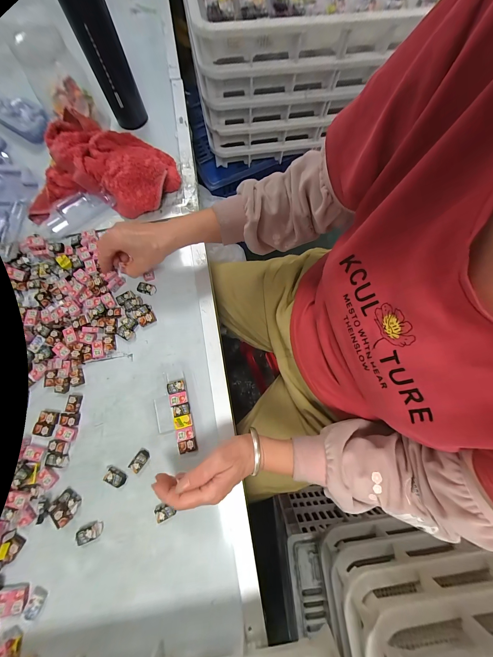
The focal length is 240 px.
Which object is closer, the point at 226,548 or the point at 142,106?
the point at 226,548

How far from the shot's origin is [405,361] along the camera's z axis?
20.6 cm

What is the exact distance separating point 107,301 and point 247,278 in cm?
26.1

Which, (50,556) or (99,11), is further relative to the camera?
(99,11)

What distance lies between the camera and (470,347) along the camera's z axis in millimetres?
167

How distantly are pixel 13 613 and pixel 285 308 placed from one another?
0.548 m

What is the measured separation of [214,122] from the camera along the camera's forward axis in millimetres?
604

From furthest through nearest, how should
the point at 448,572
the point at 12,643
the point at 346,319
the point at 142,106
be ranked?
1. the point at 142,106
2. the point at 448,572
3. the point at 12,643
4. the point at 346,319

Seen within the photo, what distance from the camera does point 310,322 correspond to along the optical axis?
36.9 centimetres

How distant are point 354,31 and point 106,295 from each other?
718 mm

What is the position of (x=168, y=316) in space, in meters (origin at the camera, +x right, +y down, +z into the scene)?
(-0.131, -0.020, 0.399)

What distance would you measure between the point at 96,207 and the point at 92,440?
0.411m

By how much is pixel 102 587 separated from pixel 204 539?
0.455ft

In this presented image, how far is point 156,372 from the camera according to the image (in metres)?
0.374

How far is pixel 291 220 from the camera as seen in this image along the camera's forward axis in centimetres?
34.2

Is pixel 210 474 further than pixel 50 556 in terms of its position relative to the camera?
No

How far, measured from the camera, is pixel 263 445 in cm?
31.3

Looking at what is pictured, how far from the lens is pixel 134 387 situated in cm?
37.1

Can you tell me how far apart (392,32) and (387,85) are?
0.615 metres

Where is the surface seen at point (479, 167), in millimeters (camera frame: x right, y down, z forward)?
(135, -93, 137)

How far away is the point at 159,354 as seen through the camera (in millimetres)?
383

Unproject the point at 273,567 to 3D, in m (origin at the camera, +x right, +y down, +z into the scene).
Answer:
(0.099, 0.878, 0.877)

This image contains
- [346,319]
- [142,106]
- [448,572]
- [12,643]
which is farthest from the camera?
[142,106]
